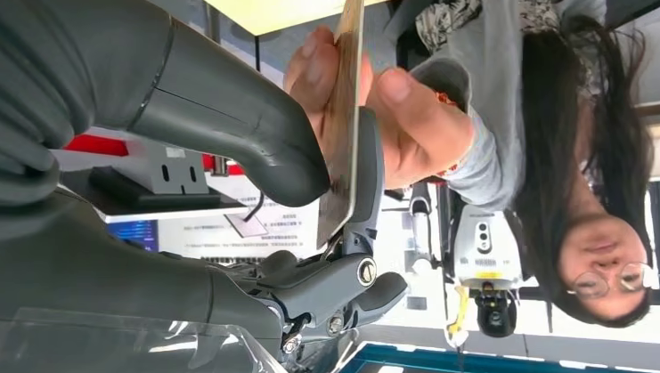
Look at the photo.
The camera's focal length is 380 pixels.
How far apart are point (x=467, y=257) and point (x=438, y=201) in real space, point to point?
0.29 m
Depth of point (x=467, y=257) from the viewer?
1.76 m
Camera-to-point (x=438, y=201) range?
1.87 m
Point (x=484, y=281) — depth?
1.72 m
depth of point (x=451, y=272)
1.80 m
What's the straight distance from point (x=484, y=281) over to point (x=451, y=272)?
0.15 m
